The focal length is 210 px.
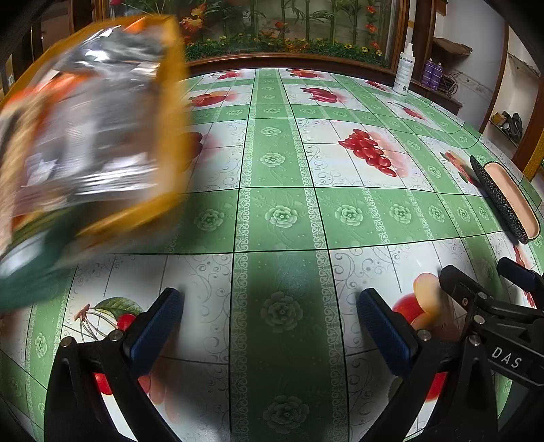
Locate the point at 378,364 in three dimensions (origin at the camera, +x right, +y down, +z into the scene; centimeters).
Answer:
(6.1, 7.6, 8.7)

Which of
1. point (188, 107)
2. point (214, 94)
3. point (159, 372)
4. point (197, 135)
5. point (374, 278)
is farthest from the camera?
point (214, 94)

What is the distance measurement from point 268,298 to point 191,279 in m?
0.049

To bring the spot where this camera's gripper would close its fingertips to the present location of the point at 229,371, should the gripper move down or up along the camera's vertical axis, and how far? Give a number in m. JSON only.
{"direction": "down", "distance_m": 0.039}

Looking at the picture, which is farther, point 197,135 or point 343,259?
point 197,135

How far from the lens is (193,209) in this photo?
0.502 feet

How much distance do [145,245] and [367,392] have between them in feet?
0.565

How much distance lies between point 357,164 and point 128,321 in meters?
0.232

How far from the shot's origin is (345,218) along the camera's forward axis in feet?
0.485

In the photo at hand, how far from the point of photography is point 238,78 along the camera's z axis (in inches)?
15.81

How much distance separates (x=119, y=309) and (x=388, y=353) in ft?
0.509

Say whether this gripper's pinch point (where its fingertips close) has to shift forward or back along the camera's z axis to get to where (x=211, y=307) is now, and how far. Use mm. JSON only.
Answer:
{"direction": "back", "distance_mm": 21}

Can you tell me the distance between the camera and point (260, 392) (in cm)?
8.2

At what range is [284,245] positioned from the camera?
134mm

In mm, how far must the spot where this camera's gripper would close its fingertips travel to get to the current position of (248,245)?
28

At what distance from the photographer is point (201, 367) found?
88mm

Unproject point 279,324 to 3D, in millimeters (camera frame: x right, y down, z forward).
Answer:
(5, 52, 104)

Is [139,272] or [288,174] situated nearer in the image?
[139,272]

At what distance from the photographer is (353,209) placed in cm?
15.3

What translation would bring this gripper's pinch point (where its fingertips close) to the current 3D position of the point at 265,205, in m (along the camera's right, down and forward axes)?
(-0.004, -0.052, 0.024)

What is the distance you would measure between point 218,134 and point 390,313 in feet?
0.779

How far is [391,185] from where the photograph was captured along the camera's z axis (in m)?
0.171

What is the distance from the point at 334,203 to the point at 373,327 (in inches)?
3.86

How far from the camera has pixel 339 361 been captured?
3.56 inches

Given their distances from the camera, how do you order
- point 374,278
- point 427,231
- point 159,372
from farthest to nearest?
point 427,231 > point 374,278 > point 159,372

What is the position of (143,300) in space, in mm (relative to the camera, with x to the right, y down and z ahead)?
(-80, 46, 109)
